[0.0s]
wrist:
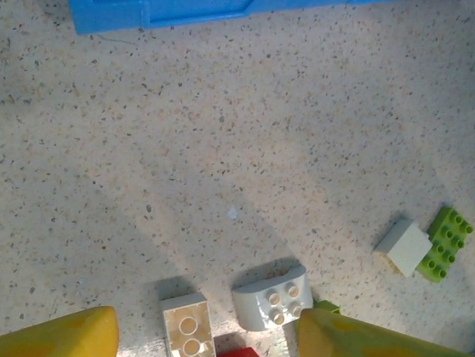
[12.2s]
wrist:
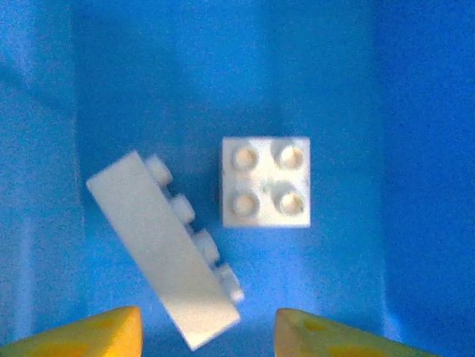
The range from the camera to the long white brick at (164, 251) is 10.4 cm.
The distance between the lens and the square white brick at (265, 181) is 11.4 cm.
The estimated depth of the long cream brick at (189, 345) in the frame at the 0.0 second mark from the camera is 22.9 cm.
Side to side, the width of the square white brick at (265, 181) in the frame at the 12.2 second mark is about 3.1 cm.
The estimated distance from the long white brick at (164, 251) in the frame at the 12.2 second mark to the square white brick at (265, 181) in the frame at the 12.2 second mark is 4.2 cm.
